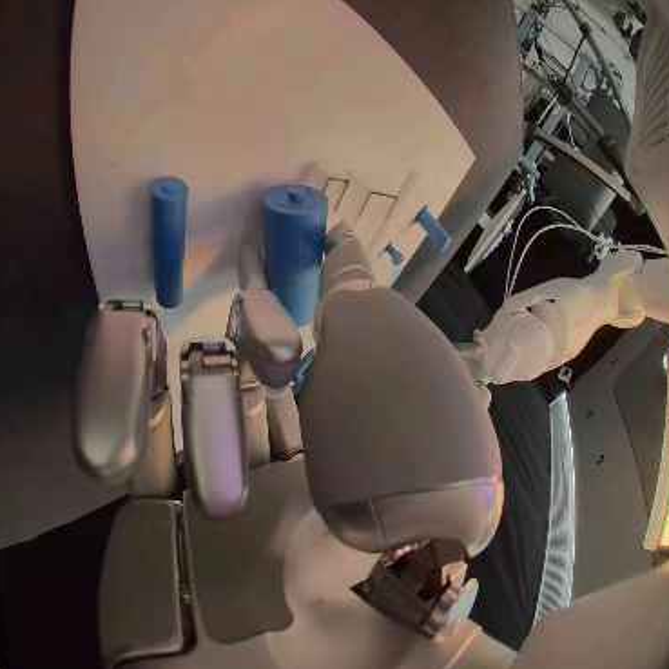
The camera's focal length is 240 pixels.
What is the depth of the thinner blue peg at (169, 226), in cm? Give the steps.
True size ≈ 4.7 cm
Opposite edges: (169, 176), (169, 307)
Size in pixels = 307 - 176 = 131 px
Depth = focal length * true size / size in pixels = 240 * 4.7 / 131 = 8.6 cm
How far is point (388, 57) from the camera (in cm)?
9.9
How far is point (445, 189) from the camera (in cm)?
26.2
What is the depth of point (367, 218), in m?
0.163
